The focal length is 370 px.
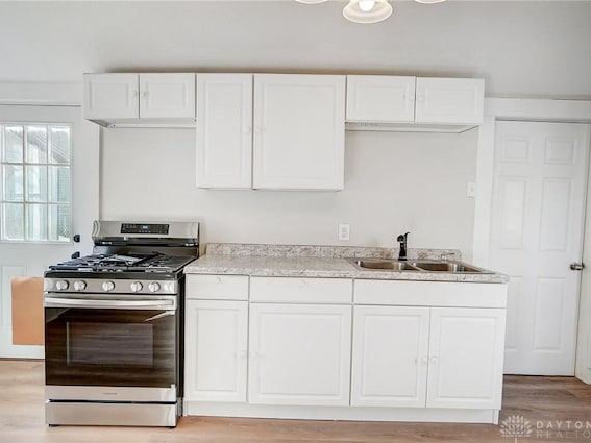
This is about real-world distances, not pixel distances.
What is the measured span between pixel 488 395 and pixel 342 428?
35.1 inches

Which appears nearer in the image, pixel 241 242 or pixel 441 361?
pixel 441 361

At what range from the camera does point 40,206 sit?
2.81 m

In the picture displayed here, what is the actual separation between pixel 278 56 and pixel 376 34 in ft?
2.10

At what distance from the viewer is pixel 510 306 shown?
2.96 meters

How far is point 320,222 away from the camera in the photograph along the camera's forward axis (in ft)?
9.13

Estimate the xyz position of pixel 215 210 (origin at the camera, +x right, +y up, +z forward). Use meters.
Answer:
(-0.61, 0.09, 2.77)

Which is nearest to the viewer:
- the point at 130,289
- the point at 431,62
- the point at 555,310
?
the point at 130,289

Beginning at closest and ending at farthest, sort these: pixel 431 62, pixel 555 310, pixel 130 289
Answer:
pixel 130 289, pixel 431 62, pixel 555 310

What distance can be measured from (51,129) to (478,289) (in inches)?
127

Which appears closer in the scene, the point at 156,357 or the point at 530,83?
the point at 156,357

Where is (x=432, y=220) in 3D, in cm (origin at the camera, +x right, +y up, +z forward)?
(102, 1, 280)

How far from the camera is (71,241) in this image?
281 cm

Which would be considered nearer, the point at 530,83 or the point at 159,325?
the point at 159,325

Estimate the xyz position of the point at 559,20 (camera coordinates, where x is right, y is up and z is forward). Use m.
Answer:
(1.61, 1.23, 2.30)

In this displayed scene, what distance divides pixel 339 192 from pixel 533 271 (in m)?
1.66

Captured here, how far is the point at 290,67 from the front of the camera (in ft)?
8.29

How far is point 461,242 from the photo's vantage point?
2.82 metres

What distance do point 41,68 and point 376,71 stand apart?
2.38 m

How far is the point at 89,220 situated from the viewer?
2.73 m

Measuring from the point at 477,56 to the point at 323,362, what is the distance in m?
2.20

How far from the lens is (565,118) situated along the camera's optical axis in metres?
2.79

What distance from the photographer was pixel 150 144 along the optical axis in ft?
8.94
